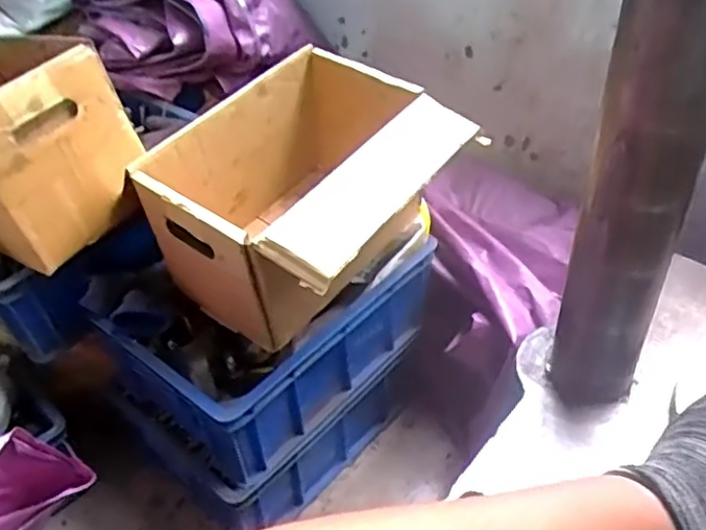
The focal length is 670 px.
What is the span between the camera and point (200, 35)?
1.022 metres

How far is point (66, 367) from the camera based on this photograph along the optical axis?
3.292ft

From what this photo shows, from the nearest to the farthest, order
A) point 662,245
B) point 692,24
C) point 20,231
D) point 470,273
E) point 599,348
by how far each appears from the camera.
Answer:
point 692,24, point 662,245, point 599,348, point 20,231, point 470,273

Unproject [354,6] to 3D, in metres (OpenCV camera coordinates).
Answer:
(0.002, -0.478, 1.247)

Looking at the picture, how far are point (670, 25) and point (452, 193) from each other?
0.710 m

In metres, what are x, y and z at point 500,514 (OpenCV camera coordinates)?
(0.066, 0.113, 0.304)

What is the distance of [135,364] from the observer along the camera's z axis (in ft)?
2.720

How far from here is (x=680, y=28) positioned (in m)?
0.345

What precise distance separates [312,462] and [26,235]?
18.37 inches

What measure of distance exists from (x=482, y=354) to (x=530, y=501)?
0.567 m

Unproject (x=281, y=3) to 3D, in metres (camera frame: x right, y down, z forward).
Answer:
(-0.124, -0.450, 1.161)

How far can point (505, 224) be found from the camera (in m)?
0.995

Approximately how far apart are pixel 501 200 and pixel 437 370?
0.994ft

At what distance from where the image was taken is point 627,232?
43.2cm

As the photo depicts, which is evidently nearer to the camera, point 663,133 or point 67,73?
point 663,133

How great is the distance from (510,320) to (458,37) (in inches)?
21.69

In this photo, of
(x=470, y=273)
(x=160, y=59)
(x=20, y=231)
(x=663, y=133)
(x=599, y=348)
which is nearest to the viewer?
(x=663, y=133)

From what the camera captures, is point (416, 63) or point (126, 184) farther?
point (416, 63)

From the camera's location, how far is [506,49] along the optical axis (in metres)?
1.085

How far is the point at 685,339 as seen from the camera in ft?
1.893

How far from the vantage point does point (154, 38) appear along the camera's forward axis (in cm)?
110.0

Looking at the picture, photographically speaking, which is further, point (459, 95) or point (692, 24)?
point (459, 95)

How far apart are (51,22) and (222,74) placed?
384mm
